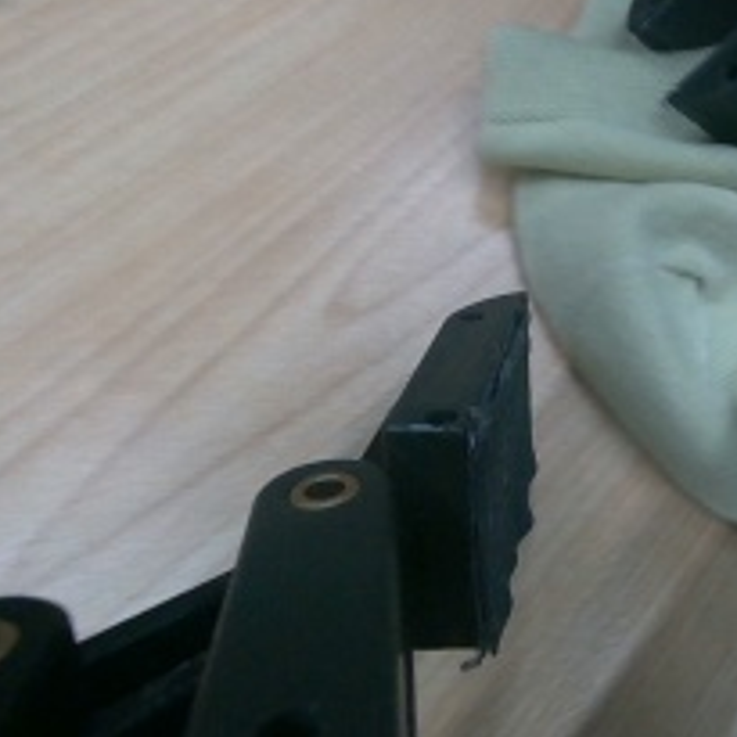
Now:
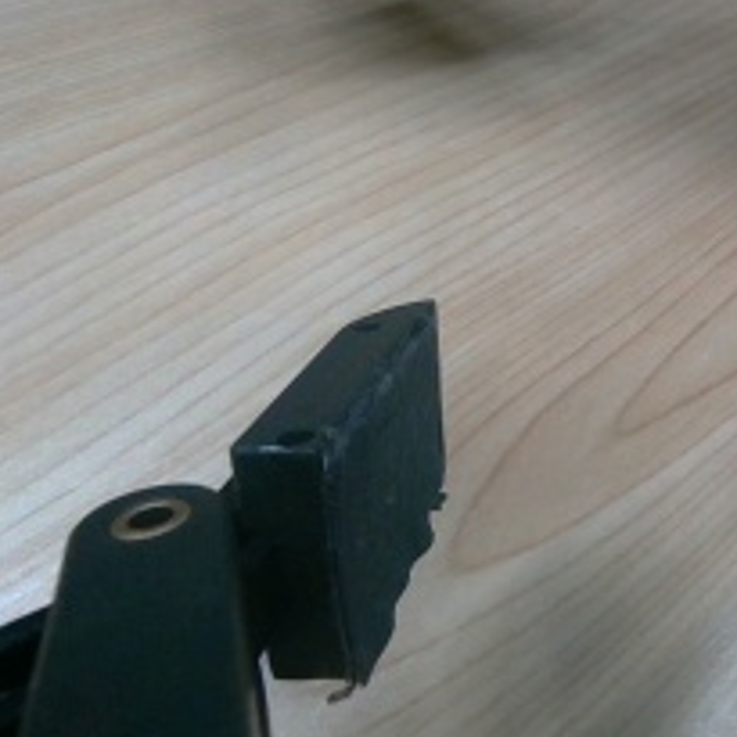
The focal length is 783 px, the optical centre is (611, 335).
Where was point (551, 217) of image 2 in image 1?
out of view
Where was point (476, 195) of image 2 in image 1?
out of view
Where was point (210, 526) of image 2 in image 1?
on the gripper
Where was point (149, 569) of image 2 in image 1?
on the gripper
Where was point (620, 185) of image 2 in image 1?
[128, 134]
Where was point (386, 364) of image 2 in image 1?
on the gripper
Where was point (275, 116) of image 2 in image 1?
out of view
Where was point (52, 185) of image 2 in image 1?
out of view
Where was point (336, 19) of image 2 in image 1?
out of view
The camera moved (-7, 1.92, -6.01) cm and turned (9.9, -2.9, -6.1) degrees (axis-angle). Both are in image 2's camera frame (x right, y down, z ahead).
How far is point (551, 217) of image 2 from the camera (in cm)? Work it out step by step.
Same point in image 1: out of view, so can't triangulate
Depth by eye: about 18.0 cm
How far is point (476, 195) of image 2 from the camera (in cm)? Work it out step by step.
Same point in image 1: out of view, so can't triangulate
Depth by eye: about 18.0 cm
